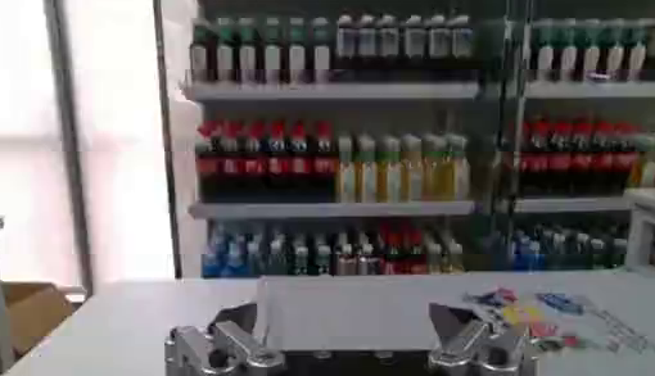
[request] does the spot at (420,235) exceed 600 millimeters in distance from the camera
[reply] yes
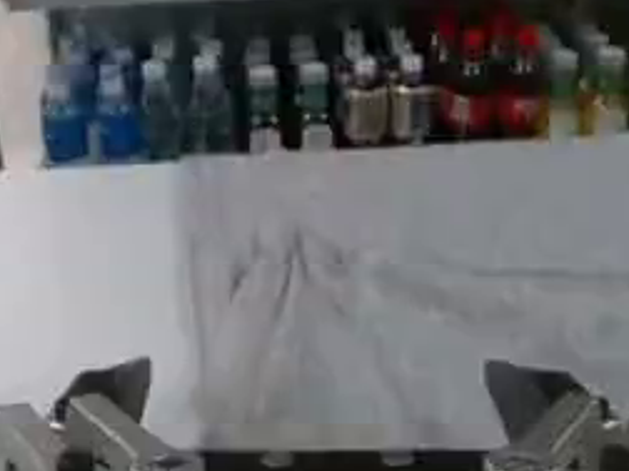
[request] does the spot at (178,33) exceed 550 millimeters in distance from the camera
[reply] yes
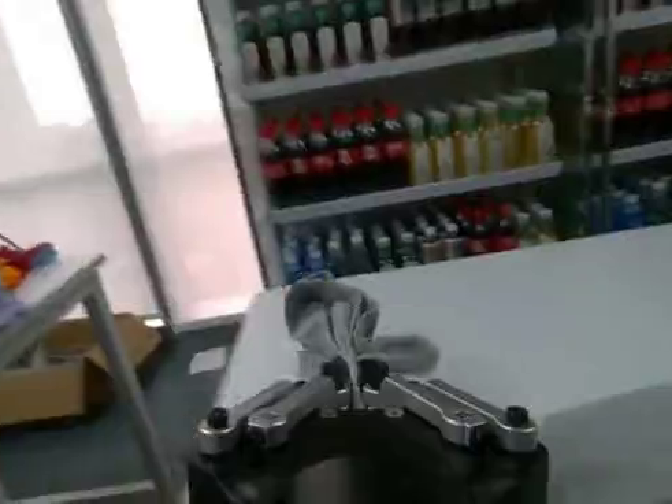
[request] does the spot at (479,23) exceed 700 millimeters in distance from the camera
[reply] yes
